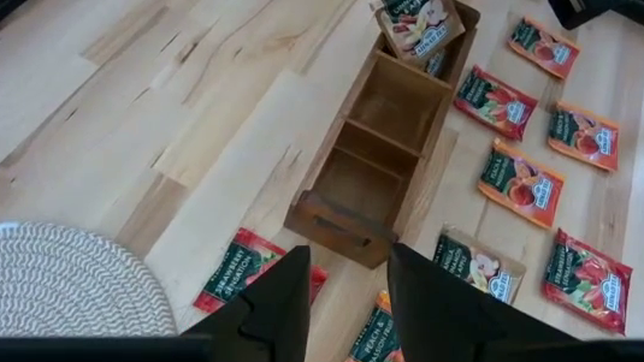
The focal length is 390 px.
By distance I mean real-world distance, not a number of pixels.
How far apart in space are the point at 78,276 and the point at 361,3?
37.1 centimetres

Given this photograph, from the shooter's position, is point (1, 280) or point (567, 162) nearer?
point (1, 280)

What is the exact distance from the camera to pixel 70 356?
34 millimetres

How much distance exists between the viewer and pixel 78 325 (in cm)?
24.2

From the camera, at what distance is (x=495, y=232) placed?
0.337 metres

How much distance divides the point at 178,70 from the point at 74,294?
202 mm

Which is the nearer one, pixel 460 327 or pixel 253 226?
pixel 460 327

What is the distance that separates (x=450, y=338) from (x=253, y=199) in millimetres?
254

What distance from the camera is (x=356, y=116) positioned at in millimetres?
345

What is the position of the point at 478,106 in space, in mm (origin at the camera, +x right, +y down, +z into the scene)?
(154, -73, 389)

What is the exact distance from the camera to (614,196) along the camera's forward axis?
1.236 ft

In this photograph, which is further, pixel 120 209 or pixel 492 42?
pixel 492 42

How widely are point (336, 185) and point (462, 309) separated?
0.255 metres

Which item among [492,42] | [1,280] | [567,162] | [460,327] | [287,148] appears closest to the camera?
[460,327]

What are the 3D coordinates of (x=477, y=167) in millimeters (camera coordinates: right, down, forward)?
(144, -12, 363)

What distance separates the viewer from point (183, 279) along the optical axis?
272 millimetres

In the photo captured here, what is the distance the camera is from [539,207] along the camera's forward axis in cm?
35.1

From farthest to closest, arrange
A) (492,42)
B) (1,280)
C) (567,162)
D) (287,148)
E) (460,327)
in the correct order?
1. (492,42)
2. (567,162)
3. (287,148)
4. (1,280)
5. (460,327)

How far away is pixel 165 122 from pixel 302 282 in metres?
0.279

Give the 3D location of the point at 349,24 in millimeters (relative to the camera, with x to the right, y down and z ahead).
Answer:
(28, -162, 410)

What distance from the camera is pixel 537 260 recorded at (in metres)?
0.332

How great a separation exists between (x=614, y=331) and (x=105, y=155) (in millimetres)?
431

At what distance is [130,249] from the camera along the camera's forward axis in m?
0.274
